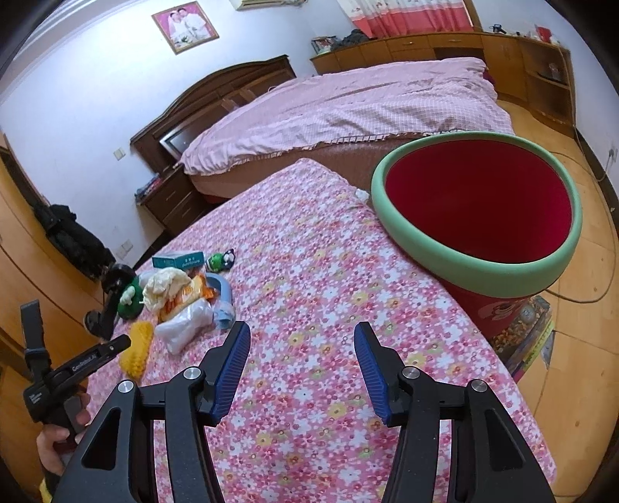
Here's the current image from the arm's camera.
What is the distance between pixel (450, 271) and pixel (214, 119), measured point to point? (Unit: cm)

approx 231.1 cm

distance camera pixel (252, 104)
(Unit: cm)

It's roughly 174.3 cm from the lens.

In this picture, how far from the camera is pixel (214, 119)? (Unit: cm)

Close to 179.2 cm.

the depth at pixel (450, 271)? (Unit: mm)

156 mm from the camera.

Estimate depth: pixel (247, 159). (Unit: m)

Somewhere near 1.024 m.

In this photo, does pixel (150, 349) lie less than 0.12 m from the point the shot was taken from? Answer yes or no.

no

